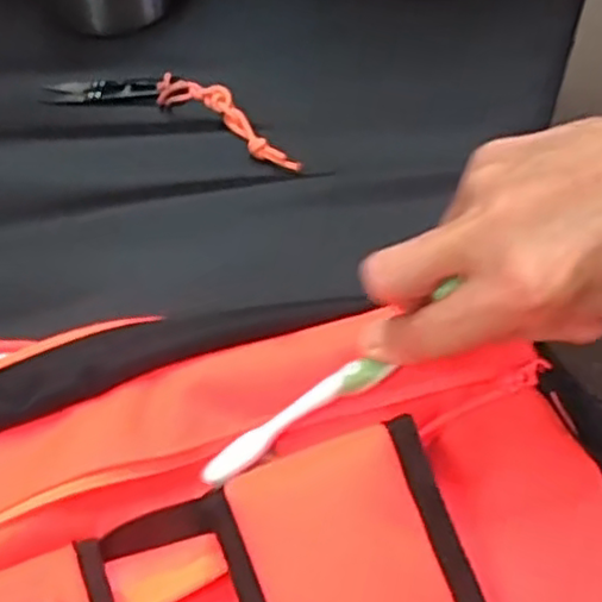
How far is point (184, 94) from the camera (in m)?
0.498
